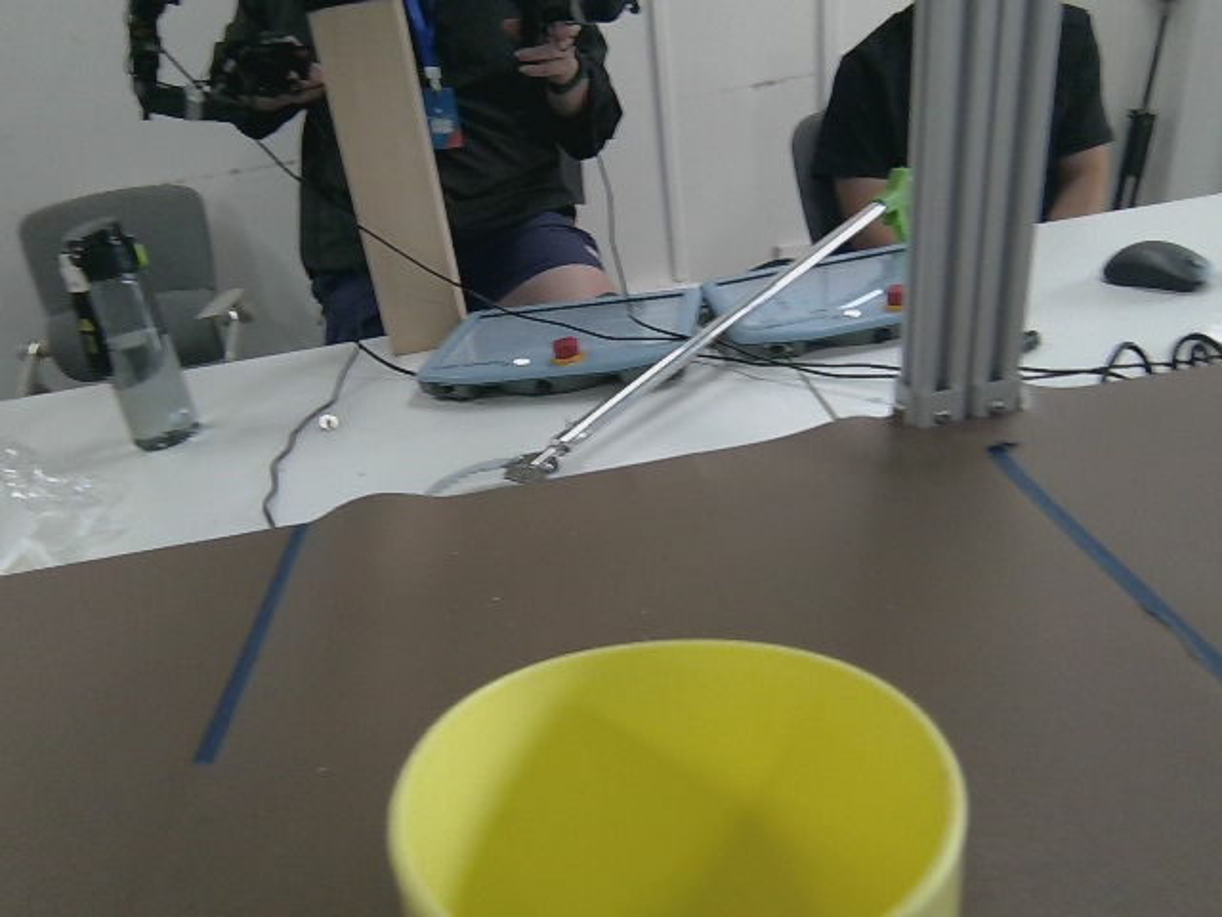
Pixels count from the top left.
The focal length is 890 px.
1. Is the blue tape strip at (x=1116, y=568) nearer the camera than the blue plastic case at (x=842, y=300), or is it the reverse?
The blue tape strip.
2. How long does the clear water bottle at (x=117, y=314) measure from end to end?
25 cm.
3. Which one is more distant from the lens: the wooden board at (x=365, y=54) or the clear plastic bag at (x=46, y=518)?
The wooden board.
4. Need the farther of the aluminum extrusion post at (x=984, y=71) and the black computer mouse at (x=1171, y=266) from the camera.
The black computer mouse.
